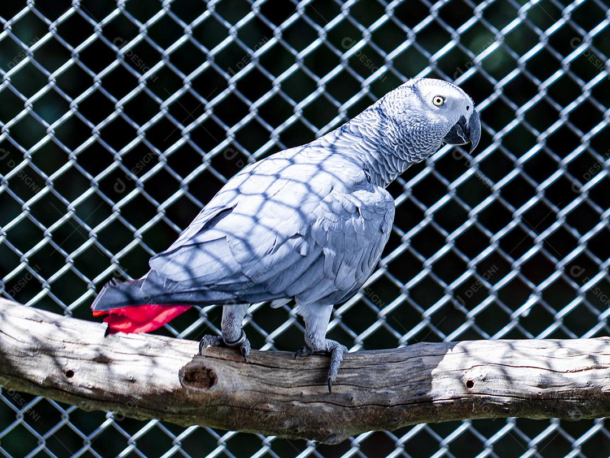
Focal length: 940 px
Give me the depth of the african grey parrot at pixel (296, 224).
Approx. 64.3 centimeters.
Depth estimate for pixel (265, 229), please.
Approx. 63.5 centimeters.
What depth would a depth sensor at the camera report for pixel (390, 385)?
Approx. 65.2 centimeters.
So is pixel (275, 219) further from the camera than 30 centimeters, would you say?
Yes.
What depth does the camera see pixel (477, 354) at?
Approx. 65.7 centimeters.
Can you estimate how far pixel (275, 219) is from the african grey parrot at pixel (296, 224)?
Approx. 1.5 centimeters.
If you measured straight from pixel (265, 229) to pixel (390, 385) with a ruler, what would you get?
Approx. 13.9 centimeters.
